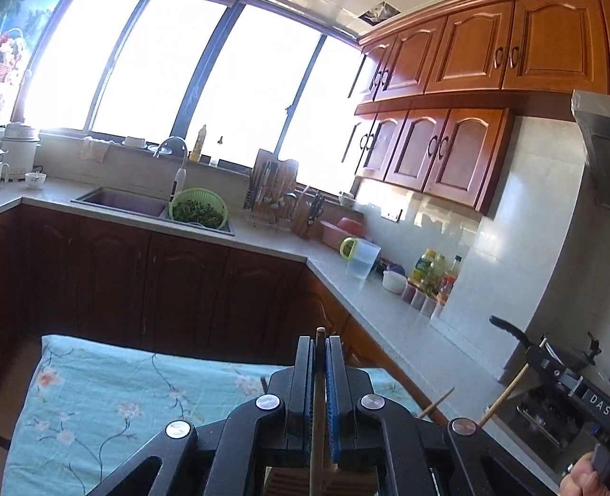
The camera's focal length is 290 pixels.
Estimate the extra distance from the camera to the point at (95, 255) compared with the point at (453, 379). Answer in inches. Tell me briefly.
Around 16.8 inches deeper.
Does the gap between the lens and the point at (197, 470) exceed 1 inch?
Yep
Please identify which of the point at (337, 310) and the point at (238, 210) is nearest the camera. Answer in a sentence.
Pretty sure it's the point at (337, 310).
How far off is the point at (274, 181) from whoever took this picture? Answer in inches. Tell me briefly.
Somewhere near 72.1 inches.
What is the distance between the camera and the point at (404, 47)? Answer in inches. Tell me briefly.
Depth: 57.8 inches.
